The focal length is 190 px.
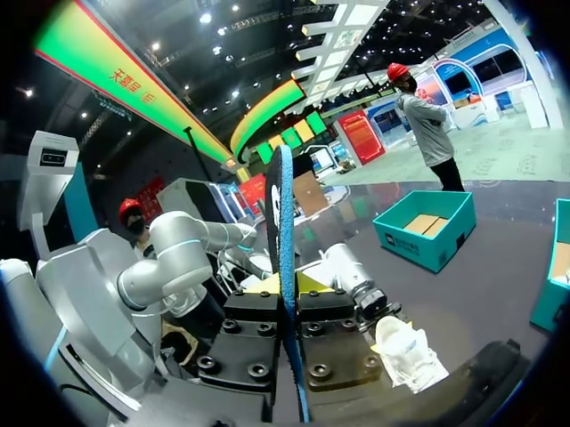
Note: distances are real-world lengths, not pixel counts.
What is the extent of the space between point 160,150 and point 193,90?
281.3 centimetres

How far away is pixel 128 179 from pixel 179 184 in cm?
323.6

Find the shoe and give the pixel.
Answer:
(404, 351)

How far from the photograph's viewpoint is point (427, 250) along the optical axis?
460 millimetres

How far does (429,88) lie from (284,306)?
7.734 metres

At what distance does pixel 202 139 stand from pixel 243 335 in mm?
7852

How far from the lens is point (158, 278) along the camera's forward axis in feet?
1.112

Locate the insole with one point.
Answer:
(285, 231)

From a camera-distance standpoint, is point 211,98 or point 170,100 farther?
point 211,98

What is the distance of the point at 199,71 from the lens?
14.264ft

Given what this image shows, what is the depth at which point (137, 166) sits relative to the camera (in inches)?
217.65

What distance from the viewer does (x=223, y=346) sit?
5.7cm

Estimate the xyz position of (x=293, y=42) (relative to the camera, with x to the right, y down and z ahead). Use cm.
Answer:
(15.1, -562.8, 473.2)

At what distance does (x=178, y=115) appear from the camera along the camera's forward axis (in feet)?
16.612

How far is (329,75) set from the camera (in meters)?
6.763

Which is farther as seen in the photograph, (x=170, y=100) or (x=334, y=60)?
(x=334, y=60)

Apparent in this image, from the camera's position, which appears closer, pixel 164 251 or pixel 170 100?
pixel 164 251

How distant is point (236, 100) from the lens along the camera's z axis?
6.497 metres

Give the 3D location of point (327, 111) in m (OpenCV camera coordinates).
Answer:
(1.812, -4.423, 8.076)
